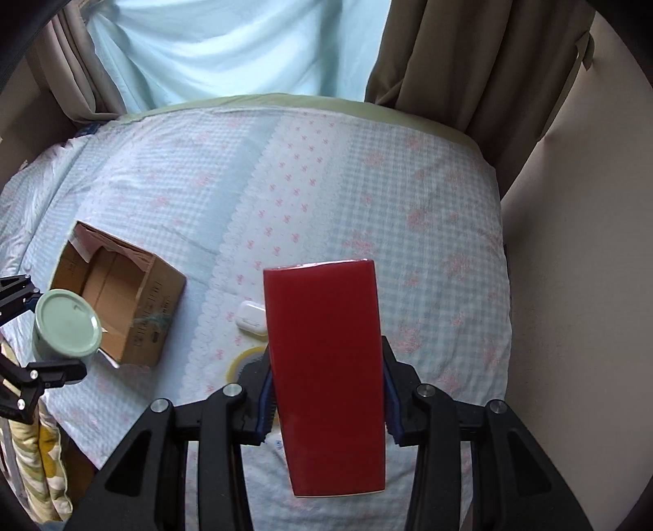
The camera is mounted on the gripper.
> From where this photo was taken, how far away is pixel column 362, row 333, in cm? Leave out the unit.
8.1
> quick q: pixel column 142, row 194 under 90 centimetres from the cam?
yes
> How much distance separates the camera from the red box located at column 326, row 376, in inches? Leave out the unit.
3.1
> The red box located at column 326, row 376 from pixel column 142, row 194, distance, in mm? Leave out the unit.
621
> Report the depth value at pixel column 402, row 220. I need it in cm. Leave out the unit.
41.2
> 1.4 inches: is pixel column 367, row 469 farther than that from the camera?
yes
